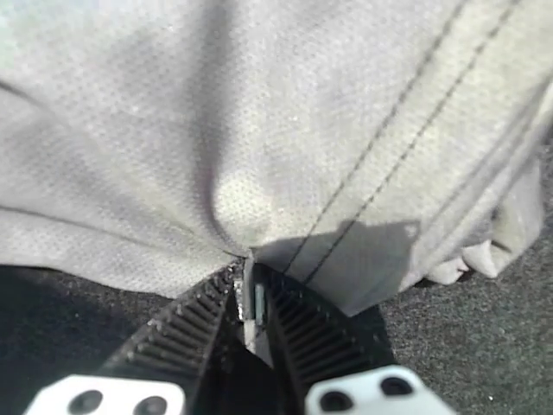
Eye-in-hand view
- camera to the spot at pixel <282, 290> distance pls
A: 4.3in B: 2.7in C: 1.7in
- A
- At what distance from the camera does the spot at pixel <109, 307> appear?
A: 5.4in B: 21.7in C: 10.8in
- A
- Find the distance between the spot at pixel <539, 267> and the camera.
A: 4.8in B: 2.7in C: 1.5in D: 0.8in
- A
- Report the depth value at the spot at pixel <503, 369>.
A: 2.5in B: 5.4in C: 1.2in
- B
